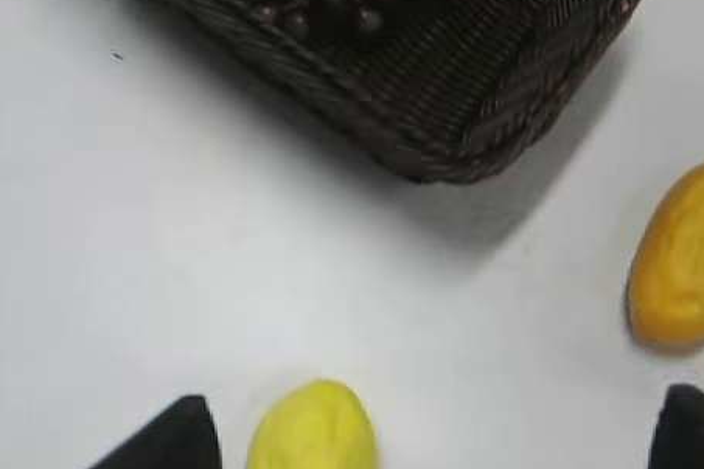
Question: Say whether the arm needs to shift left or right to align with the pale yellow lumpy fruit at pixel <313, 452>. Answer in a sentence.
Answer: Aligning the TCP with the pale yellow lumpy fruit at pixel <313, 452> requires a shift to the left.

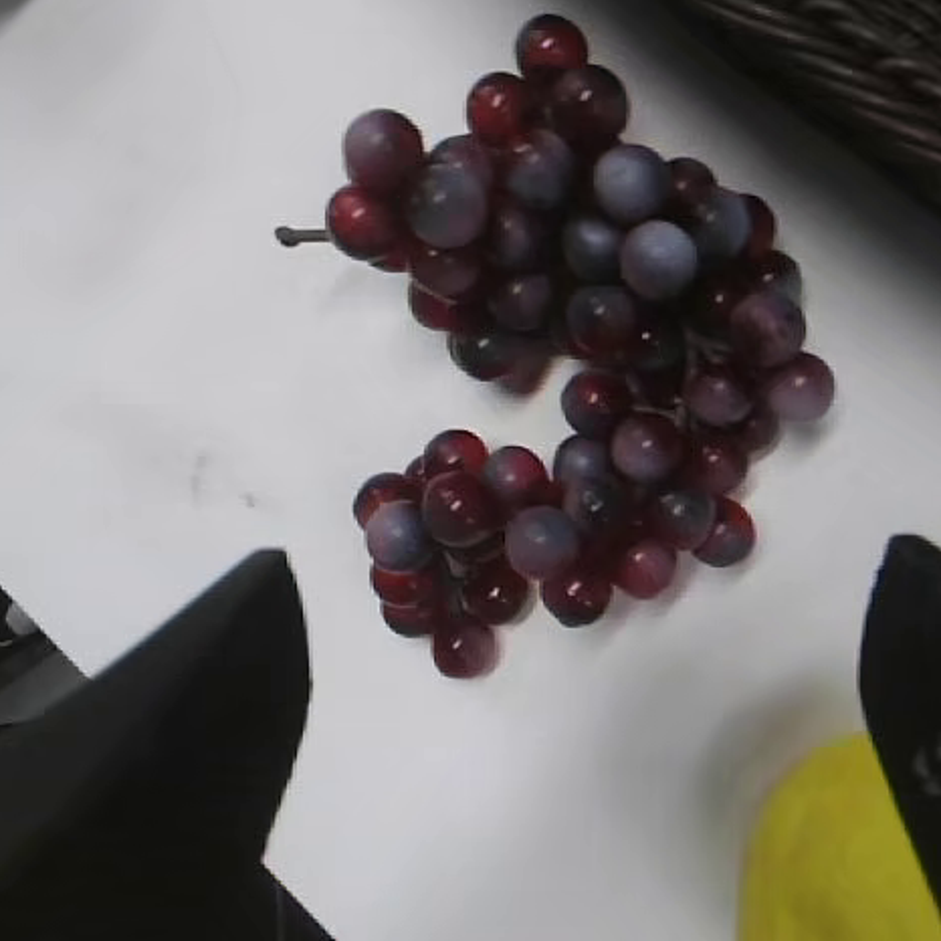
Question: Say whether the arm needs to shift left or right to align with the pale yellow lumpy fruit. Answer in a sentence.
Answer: Aligning the TCP with the pale yellow lumpy fruit requires a shift to the right.

